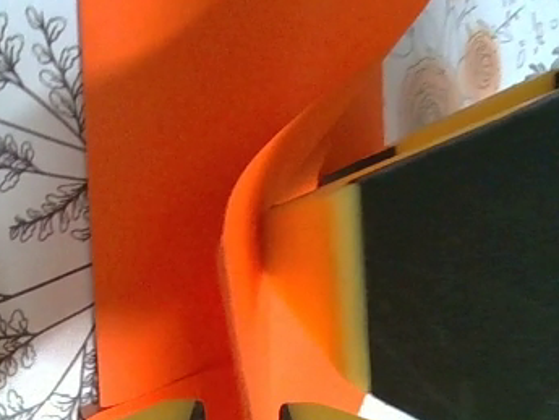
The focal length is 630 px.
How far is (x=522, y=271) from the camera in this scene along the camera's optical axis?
9.1 cm

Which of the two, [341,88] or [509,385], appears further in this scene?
[341,88]

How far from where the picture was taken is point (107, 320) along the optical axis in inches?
4.60

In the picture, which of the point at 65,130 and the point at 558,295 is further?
the point at 65,130

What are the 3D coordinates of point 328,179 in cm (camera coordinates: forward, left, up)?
(16.2, -1.2, 0.8)

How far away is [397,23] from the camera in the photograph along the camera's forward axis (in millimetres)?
168

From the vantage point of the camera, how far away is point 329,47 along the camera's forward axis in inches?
6.22

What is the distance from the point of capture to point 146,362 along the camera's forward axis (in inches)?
4.87

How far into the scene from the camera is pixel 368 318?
0.340 ft

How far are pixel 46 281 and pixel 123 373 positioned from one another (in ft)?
0.082

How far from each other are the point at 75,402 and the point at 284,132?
7.0 cm

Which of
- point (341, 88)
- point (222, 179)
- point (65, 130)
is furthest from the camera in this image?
point (341, 88)

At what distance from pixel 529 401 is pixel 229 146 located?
7.6 centimetres

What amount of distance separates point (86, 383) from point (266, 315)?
0.141 ft

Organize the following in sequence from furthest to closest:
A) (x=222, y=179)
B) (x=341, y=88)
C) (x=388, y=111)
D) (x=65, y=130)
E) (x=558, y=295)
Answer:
(x=388, y=111)
(x=341, y=88)
(x=222, y=179)
(x=65, y=130)
(x=558, y=295)

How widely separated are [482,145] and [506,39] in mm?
173

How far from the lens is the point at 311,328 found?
11.8 centimetres

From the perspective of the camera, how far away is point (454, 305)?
0.317 feet

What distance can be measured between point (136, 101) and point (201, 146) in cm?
1.8

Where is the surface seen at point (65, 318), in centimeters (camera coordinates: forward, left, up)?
(11.1, 3.8, -1.9)

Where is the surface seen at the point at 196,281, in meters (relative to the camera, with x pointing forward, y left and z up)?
(0.132, 0.018, -0.015)

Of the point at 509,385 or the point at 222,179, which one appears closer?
the point at 509,385

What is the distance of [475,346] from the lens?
96mm
